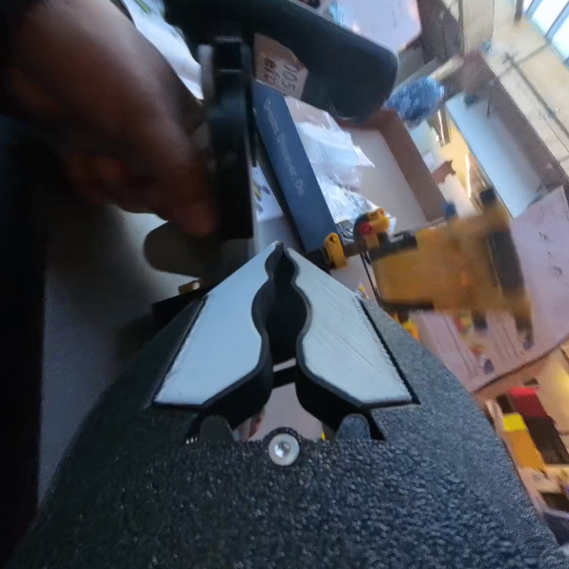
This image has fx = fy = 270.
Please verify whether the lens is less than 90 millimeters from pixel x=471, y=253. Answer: No
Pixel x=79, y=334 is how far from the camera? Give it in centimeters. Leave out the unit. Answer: 14.2
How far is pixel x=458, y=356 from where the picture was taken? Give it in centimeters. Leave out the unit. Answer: 54.9
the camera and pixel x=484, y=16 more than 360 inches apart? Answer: No
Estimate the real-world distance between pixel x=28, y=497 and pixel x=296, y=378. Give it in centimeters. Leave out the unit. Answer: 12.5
